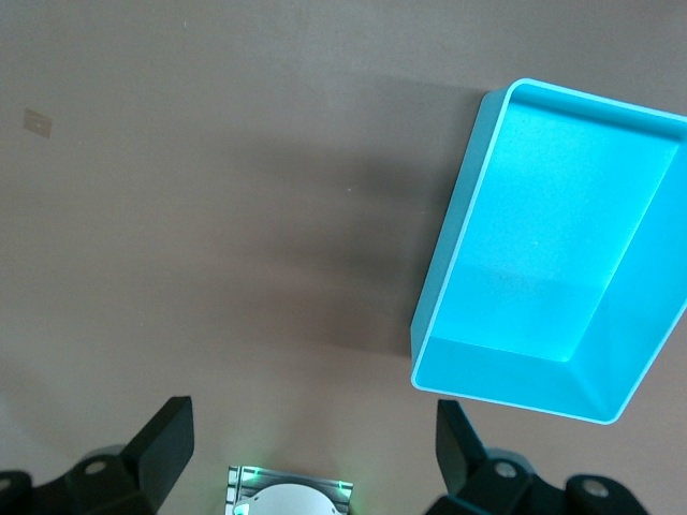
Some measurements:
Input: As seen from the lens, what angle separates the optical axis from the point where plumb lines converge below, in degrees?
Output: Approximately 22°
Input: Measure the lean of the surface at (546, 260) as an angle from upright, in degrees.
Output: Approximately 90°
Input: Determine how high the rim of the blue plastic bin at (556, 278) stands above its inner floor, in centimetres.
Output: Approximately 9.8 cm
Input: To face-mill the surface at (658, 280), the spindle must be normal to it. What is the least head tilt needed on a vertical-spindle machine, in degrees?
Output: Approximately 88°
